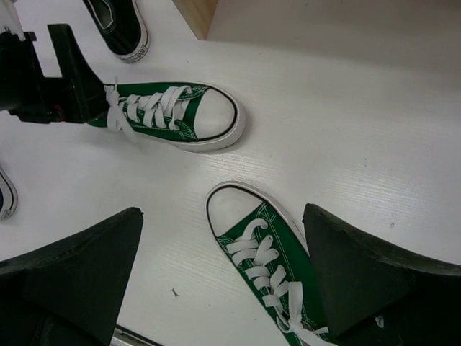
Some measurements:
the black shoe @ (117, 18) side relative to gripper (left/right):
left
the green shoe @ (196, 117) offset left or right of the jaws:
left 39 mm
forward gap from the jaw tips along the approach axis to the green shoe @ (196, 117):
208 mm
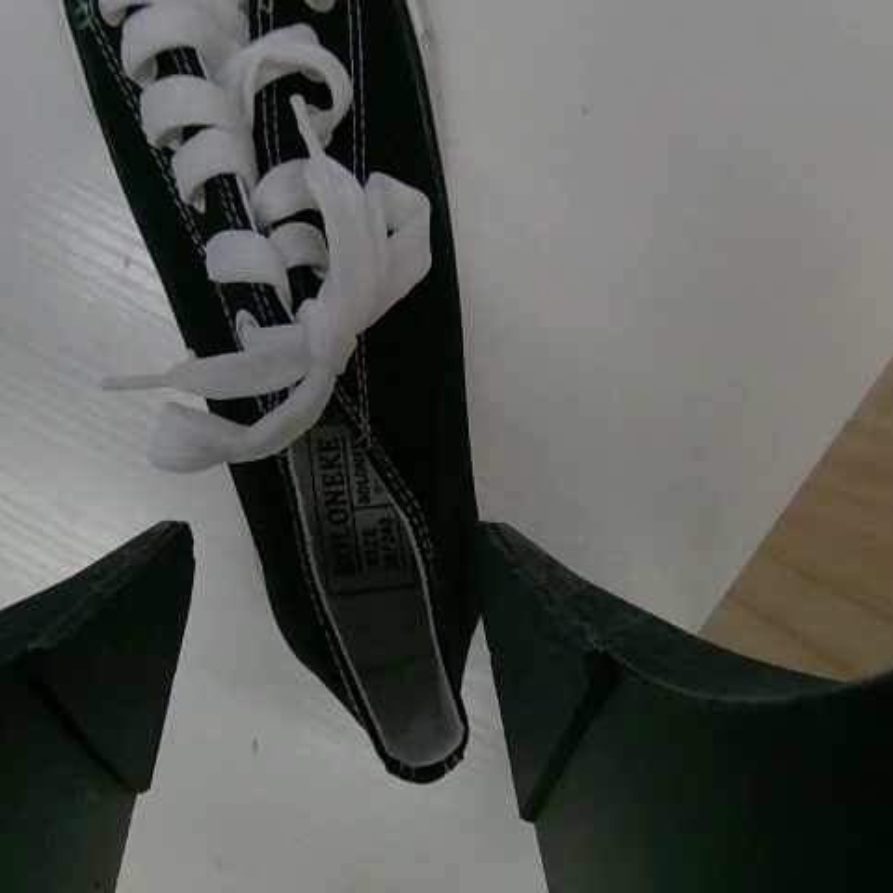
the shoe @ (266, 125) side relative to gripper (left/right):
left
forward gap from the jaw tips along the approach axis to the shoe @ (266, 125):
65 mm
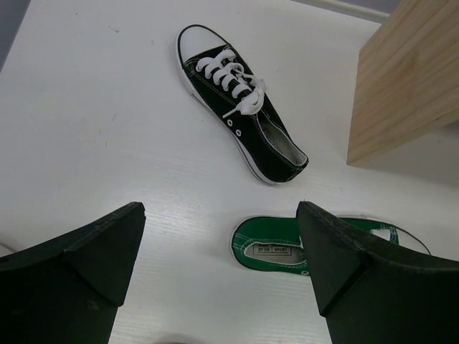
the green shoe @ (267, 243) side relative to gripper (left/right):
right
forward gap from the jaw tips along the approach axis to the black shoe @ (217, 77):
224 mm
